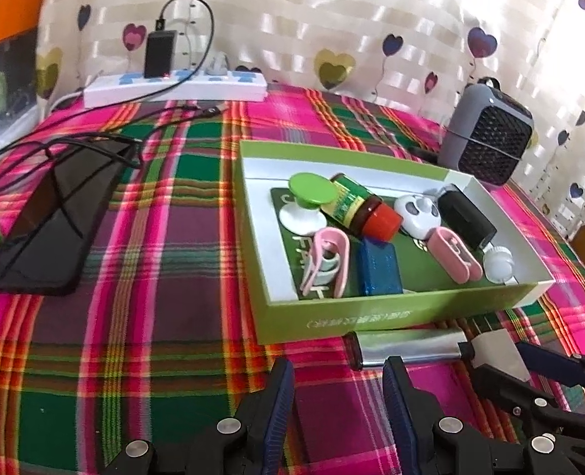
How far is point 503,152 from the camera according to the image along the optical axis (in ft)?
1.019

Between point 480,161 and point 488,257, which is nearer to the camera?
point 488,257

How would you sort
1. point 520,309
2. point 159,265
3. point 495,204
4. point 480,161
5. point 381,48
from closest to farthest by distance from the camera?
point 159,265, point 520,309, point 495,204, point 480,161, point 381,48

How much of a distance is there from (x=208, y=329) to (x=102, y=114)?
1.068 feet

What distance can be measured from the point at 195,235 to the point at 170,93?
269mm

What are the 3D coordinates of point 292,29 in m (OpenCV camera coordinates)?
(-0.012, -0.336, 0.422)

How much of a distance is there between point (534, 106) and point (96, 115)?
81.7 cm

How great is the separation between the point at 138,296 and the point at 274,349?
7.8 cm

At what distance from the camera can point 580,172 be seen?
609mm

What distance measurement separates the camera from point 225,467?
59 millimetres

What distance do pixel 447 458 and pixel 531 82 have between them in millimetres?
751

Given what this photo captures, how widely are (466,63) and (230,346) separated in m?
0.636

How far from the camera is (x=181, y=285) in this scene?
0.162 meters

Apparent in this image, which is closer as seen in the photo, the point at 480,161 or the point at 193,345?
the point at 193,345

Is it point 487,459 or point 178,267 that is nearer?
point 487,459

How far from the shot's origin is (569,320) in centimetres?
21.0

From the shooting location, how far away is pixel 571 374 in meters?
0.119

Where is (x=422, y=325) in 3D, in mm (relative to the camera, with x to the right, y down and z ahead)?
(78, 52, 172)

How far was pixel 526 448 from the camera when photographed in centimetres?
4.9

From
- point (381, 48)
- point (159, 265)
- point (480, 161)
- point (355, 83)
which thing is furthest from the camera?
point (355, 83)

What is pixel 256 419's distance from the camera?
0.076 metres

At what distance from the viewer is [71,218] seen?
0.567 ft

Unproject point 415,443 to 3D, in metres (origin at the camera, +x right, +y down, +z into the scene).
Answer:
(0.031, 0.052, 0.062)
